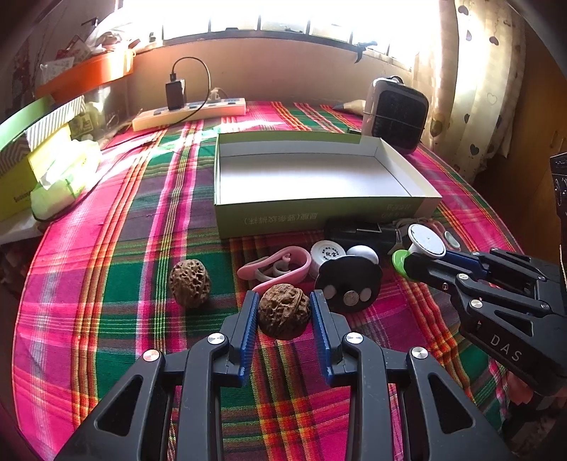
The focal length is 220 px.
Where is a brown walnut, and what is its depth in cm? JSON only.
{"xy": [284, 312], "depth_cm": 10.2}
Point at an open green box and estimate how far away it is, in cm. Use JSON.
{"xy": [319, 213], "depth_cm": 17.6}
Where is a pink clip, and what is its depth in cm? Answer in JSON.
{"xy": [280, 262], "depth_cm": 14.9}
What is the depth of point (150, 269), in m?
0.15
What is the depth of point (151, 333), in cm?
11.7
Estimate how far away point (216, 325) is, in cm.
12.9
